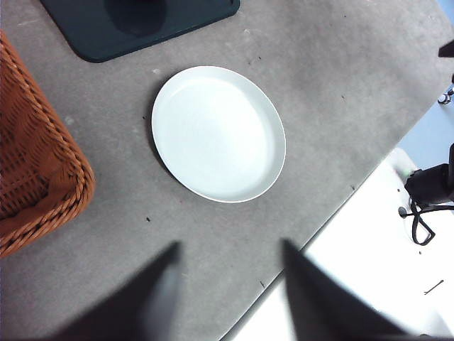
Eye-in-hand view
Any idea how wide the plate is? Use cm.
18.8
Quick one: depth of the plate? Use cm.
40.3
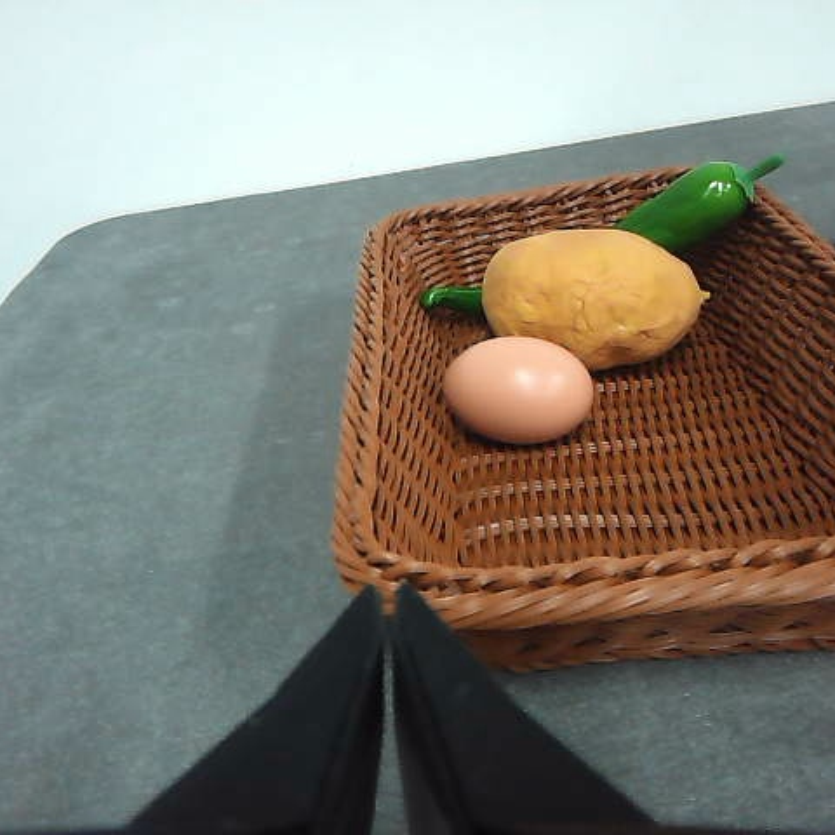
Any idea how wide the egg is? Use cm.
5.9
Quick one: depth of the green pepper? Use cm.
36.7
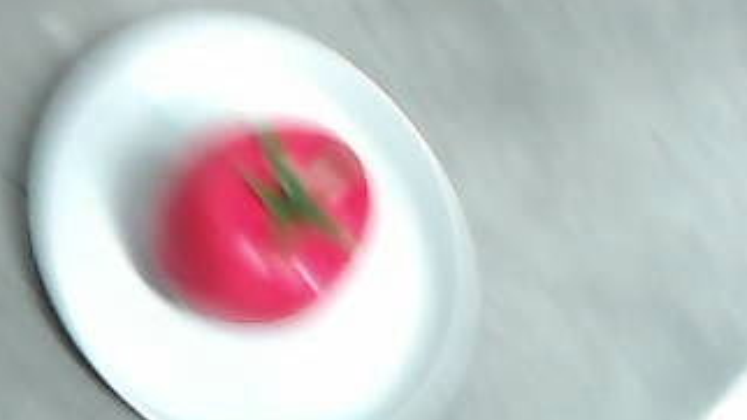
Any idea how wide the tomato is? Use cm.
7.6
Quick one: depth of the tomato? Use cm.
35.9
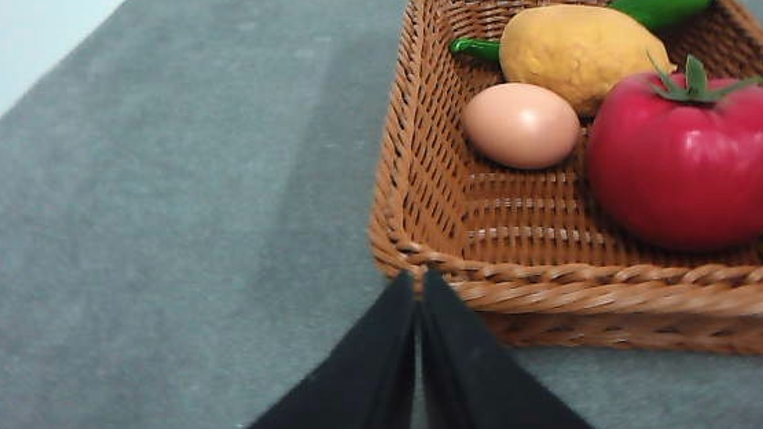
Quick one: depth of the tomato? Use cm.
23.5
